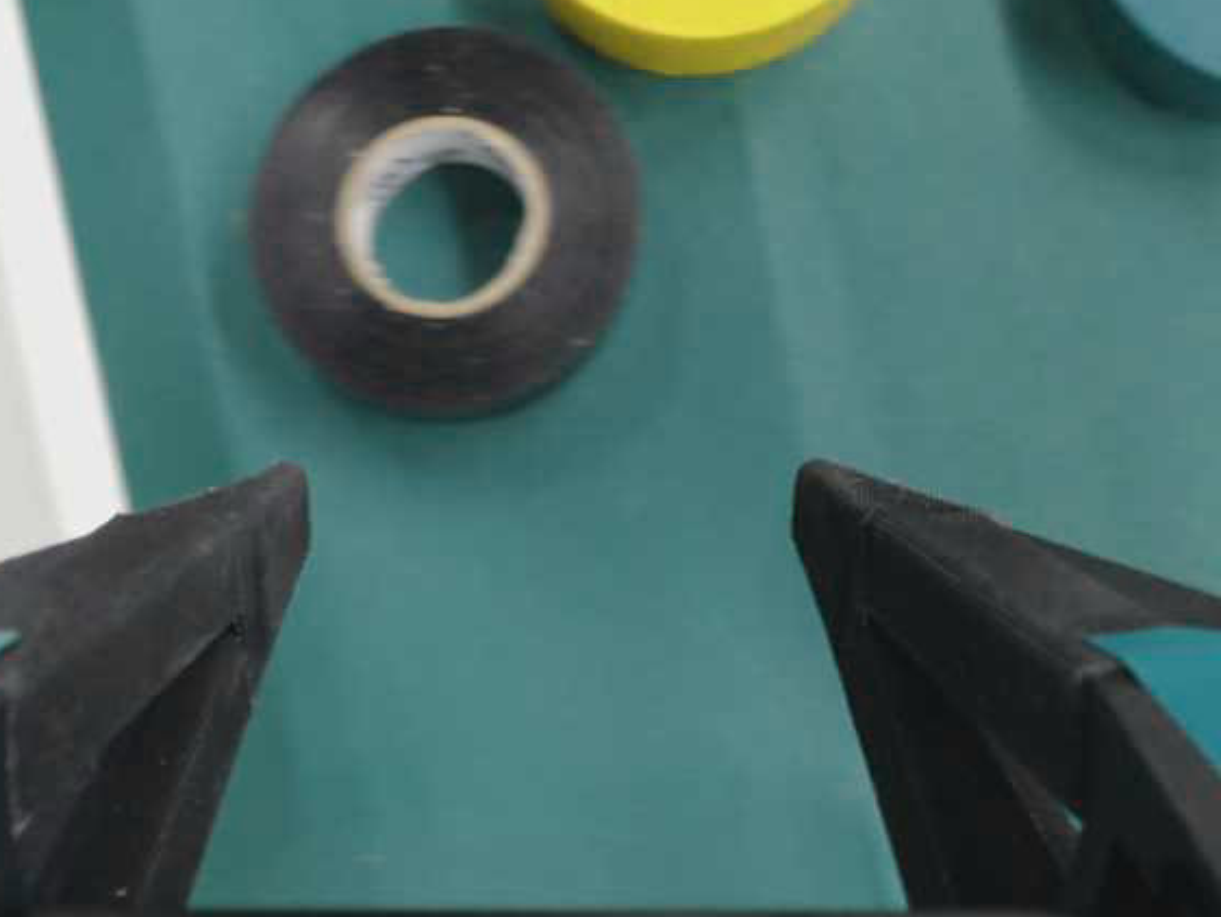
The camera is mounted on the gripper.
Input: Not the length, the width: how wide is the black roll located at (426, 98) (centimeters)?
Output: 6.9 centimetres
